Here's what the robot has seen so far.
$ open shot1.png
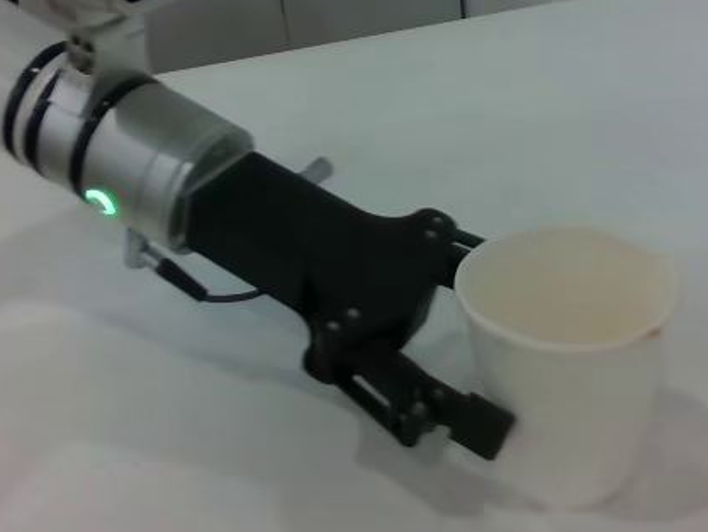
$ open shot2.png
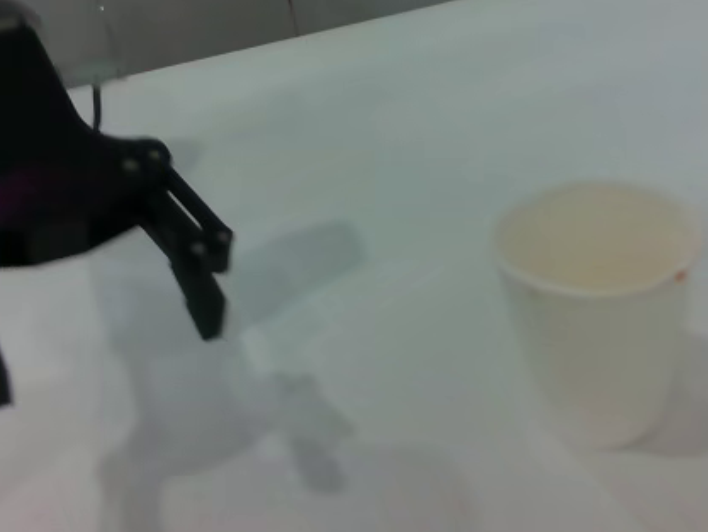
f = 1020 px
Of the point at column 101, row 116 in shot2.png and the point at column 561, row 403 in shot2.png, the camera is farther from the point at column 101, row 116 in shot2.png.
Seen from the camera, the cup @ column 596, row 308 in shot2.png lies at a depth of three hundred fifty-three millimetres.
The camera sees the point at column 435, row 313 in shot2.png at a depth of four hundred eighty-one millimetres.
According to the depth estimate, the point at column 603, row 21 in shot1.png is seven hundred forty-eight millimetres from the camera.
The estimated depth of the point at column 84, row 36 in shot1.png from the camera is three hundred fifty-eight millimetres.
